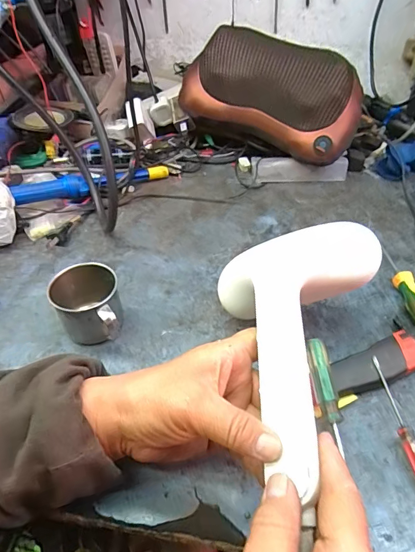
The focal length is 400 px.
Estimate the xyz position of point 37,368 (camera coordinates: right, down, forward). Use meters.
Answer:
(-0.129, 0.070, 0.310)

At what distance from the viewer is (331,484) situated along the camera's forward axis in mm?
228

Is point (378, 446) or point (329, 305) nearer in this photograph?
point (378, 446)

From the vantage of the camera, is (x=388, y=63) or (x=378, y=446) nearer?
(x=378, y=446)

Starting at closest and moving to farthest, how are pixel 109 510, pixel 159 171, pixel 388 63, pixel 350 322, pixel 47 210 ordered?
pixel 109 510 < pixel 350 322 < pixel 47 210 < pixel 159 171 < pixel 388 63

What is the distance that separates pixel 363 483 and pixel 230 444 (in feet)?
0.473

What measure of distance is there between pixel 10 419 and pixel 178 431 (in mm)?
116

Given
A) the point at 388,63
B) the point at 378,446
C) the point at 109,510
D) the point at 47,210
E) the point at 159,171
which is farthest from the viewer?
the point at 388,63

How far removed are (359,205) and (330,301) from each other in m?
0.219

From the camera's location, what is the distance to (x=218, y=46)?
2.147 ft

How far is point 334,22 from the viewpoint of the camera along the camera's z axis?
2.459 feet

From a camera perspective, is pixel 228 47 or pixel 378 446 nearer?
pixel 378 446

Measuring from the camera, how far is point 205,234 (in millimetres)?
574

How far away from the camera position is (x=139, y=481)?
33.0 cm

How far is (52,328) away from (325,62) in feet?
1.809

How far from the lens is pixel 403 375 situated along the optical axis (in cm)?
39.1

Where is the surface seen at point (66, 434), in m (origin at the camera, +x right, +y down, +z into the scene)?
(-0.092, 0.104, 0.268)

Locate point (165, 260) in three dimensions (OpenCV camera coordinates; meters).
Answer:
(-0.056, -0.020, 0.539)

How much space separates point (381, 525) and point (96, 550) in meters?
0.912

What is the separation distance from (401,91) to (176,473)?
0.813m

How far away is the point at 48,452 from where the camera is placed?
269 mm

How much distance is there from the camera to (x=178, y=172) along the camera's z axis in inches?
27.55

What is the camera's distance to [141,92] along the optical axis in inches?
31.67
